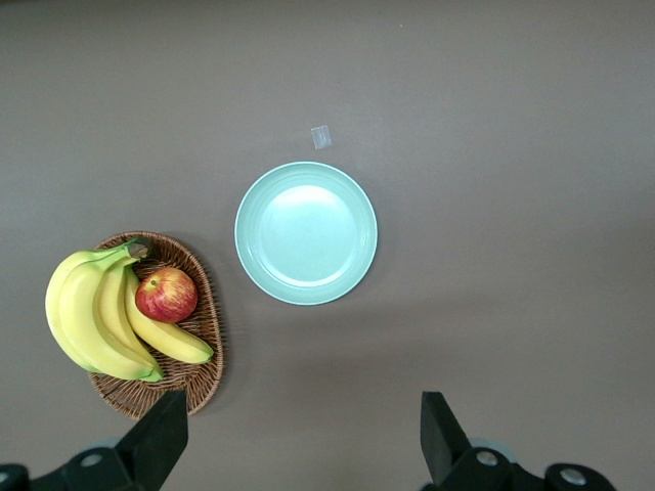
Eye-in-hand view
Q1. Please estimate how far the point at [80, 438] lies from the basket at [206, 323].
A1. 29.1 centimeters

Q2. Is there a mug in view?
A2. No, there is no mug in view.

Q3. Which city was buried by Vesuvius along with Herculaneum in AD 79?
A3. Pompeii was buried along with Herculaneum.

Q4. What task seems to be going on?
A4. Possibly moving fruit to a plate

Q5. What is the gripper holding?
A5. Nothing

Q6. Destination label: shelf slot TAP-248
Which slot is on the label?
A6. The label says slot TAP-248.

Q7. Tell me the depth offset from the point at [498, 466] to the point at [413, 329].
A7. 47.3 centimeters

